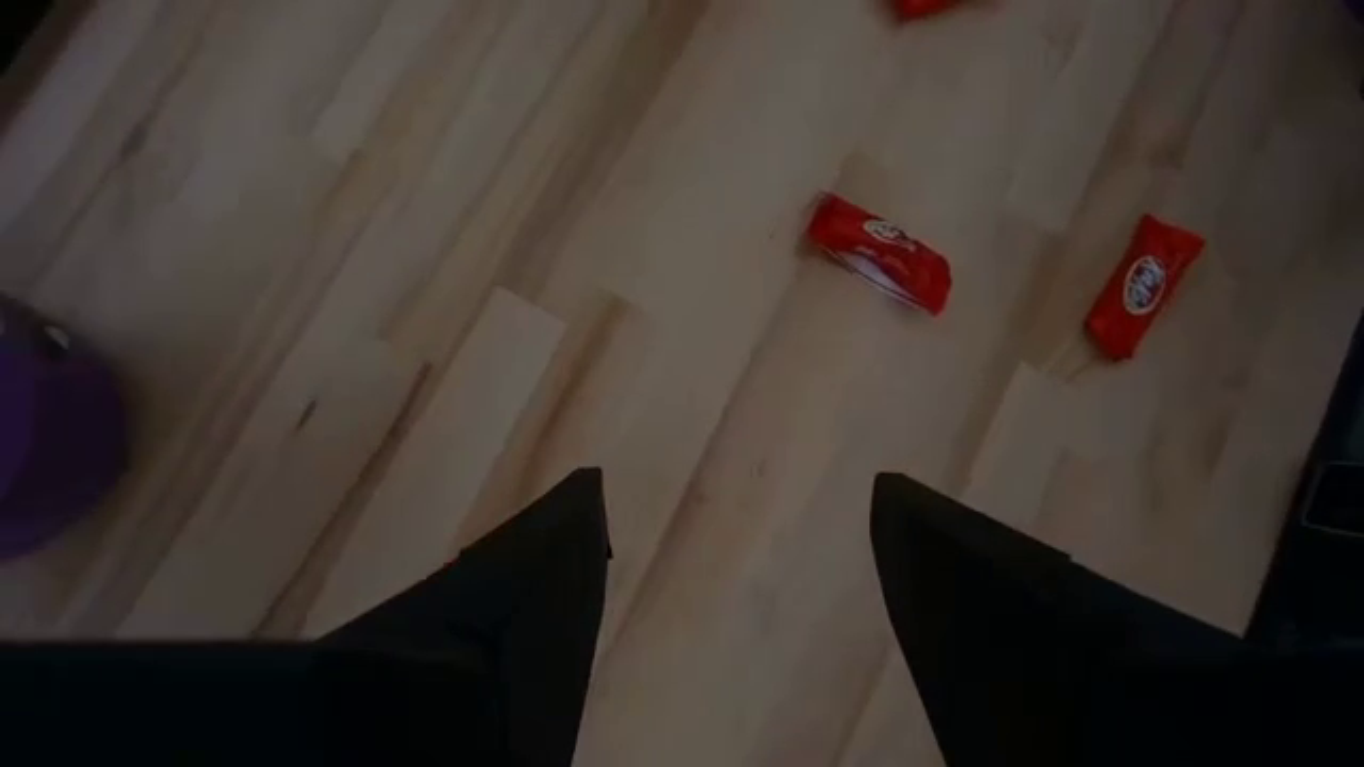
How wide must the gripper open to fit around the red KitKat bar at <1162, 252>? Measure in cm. 3.5
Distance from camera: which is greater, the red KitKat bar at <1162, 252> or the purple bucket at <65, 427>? red KitKat bar
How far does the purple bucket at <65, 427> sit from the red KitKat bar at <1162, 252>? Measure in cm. 54.7
